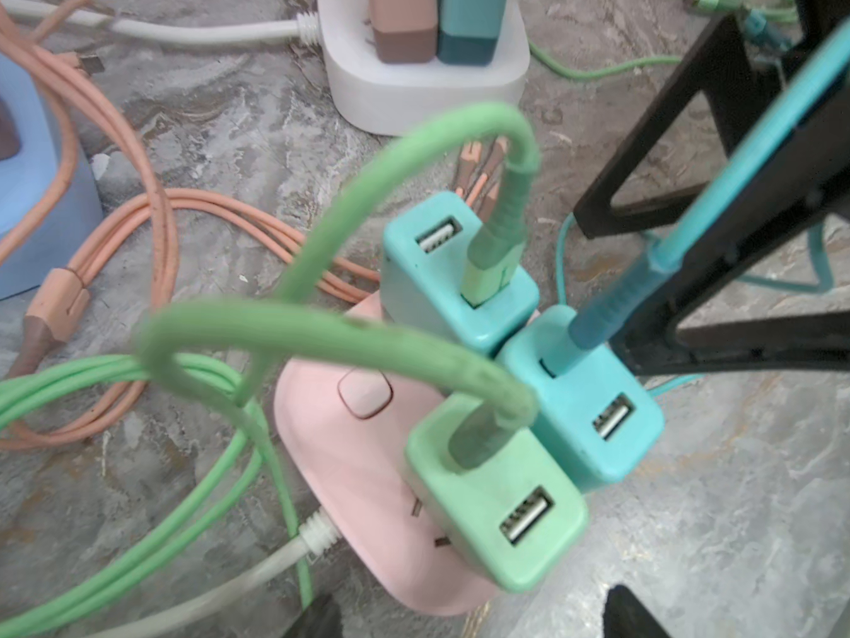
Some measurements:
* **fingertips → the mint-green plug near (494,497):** 2.6 centimetres.
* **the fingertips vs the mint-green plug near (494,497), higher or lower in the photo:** Lower.
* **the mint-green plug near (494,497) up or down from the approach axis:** Up.
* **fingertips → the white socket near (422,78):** 19.6 centimetres.
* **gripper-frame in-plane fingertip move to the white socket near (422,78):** Left: 2.0 centimetres / up: 11.0 centimetres.
